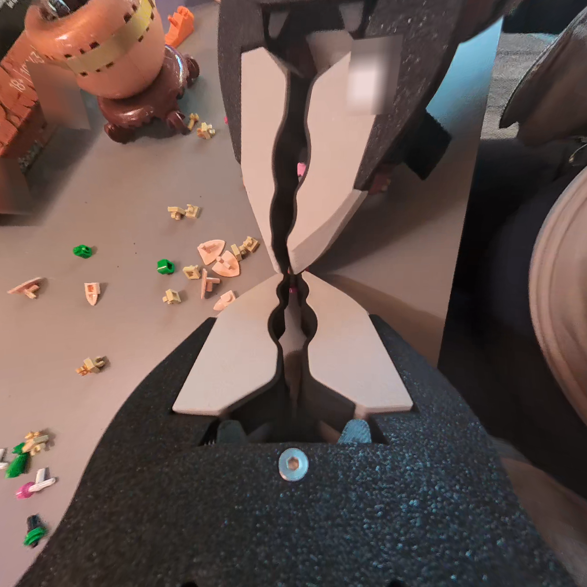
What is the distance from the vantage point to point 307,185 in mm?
103

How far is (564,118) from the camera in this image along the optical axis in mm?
164

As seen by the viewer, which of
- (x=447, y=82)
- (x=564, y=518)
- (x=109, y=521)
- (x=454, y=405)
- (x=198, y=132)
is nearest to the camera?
(x=109, y=521)

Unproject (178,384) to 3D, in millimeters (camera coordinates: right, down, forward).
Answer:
(-33, 26, 71)

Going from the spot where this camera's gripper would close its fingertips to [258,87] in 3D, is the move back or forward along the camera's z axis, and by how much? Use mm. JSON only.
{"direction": "back", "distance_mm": 45}

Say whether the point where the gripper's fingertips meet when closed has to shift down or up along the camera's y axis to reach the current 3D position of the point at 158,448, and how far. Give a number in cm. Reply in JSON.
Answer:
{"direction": "down", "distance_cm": 4.4}

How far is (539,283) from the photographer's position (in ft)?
0.513

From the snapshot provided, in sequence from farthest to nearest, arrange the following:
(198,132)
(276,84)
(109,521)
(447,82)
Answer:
(198,132) → (447,82) → (276,84) → (109,521)

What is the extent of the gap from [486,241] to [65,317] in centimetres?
37.0

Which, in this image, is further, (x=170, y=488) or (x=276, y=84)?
(x=276, y=84)

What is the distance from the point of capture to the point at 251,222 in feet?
0.544

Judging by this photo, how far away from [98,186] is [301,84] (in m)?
0.200

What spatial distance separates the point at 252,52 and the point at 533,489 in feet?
0.863

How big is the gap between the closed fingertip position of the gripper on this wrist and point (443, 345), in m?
0.171

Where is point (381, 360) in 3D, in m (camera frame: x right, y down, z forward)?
(0.027, 0.021, 0.076)

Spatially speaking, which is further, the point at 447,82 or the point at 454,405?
the point at 447,82

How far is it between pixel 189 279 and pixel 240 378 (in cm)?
11.2

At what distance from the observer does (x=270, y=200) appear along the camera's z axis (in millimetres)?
114

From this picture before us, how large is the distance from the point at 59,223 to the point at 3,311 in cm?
8.0

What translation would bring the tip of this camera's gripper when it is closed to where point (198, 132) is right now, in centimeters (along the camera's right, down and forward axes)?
(-7.4, -11.6, 4.7)

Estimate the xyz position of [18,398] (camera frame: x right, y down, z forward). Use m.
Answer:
(-0.185, 0.071, 0.166)

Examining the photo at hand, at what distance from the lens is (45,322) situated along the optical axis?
0.586 feet

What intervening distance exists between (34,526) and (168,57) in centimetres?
31.9

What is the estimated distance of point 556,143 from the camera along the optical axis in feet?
0.831

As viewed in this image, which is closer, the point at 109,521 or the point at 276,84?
the point at 109,521

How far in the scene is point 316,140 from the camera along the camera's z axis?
3.72 inches

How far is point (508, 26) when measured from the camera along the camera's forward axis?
225mm
